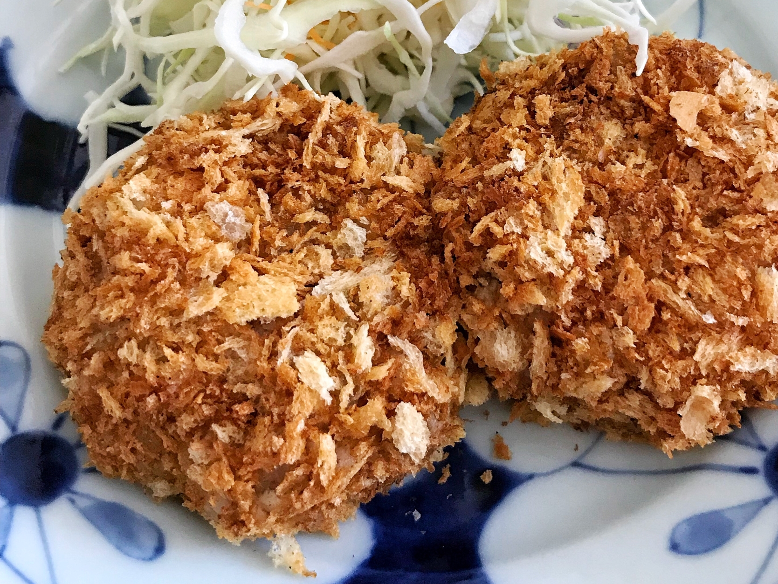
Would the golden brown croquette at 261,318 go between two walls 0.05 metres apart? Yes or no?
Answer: No.
